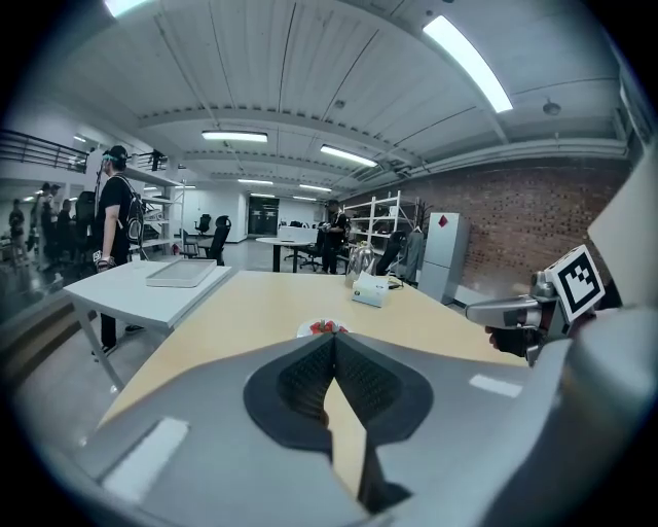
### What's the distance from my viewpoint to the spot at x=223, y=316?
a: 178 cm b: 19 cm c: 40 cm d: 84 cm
c

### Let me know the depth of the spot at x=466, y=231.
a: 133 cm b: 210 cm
b

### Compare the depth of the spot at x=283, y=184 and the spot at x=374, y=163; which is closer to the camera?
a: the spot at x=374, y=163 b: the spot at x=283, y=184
a

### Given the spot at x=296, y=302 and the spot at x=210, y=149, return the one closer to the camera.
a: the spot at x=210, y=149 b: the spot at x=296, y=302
b

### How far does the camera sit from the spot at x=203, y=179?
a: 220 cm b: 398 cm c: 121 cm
b

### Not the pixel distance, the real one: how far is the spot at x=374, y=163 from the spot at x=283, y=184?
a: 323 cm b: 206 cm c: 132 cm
a

